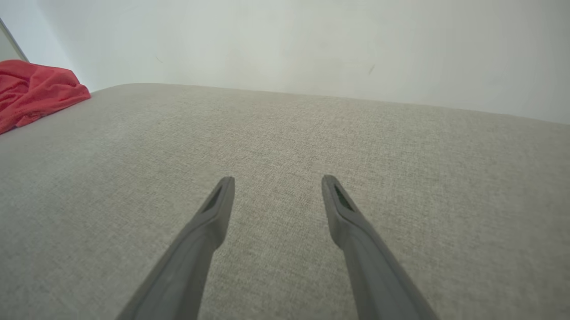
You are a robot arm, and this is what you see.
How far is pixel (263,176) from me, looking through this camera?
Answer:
About 14.7 cm.
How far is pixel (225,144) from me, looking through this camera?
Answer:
About 18.3 cm.
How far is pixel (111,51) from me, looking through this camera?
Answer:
About 66.3 cm.
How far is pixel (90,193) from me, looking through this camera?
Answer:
About 15.2 cm.
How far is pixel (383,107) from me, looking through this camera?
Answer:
About 23.2 cm.
